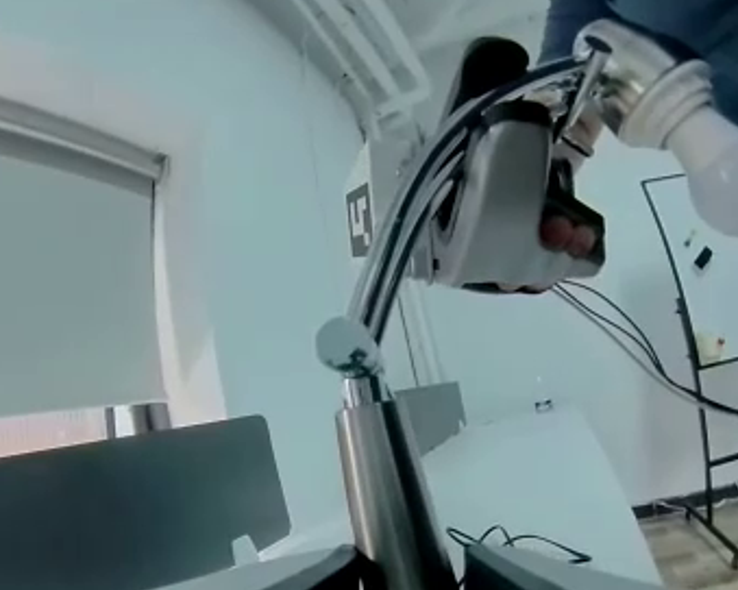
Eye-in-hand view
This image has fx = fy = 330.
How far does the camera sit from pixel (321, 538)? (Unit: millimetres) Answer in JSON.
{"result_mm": 529}
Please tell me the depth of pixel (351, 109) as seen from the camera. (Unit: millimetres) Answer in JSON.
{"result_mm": 2049}
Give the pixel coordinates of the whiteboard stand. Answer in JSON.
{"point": [710, 460]}
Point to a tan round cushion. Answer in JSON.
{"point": null}
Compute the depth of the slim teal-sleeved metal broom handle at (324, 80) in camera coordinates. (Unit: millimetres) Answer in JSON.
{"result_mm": null}
